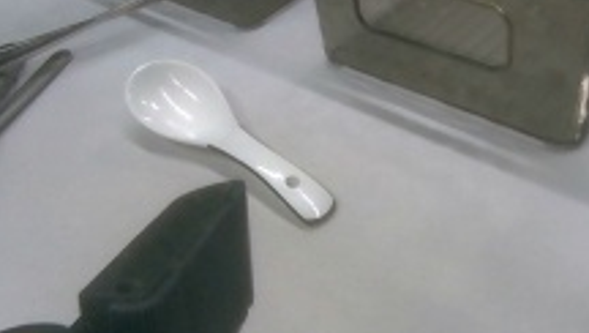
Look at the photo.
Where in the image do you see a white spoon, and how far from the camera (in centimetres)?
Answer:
(208, 135), 29.7 centimeters
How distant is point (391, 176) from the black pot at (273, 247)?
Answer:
Can't see any black pot.
